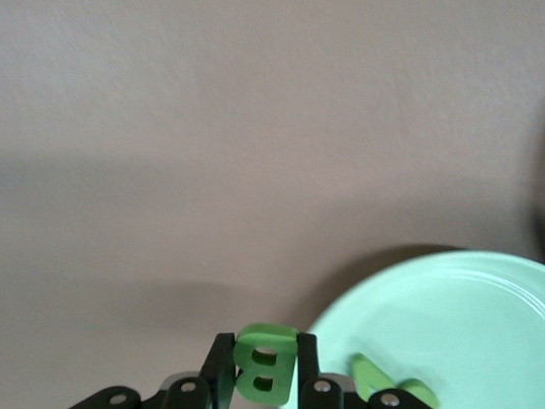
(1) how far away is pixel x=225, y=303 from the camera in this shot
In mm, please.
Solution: 235 millimetres
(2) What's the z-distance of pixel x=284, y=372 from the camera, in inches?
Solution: 5.8 inches
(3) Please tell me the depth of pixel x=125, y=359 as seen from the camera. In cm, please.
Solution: 24.4 centimetres
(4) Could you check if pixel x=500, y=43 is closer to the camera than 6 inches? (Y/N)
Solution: N
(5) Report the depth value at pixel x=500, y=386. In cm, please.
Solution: 22.9 centimetres
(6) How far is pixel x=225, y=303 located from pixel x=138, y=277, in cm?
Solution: 5.4 centimetres
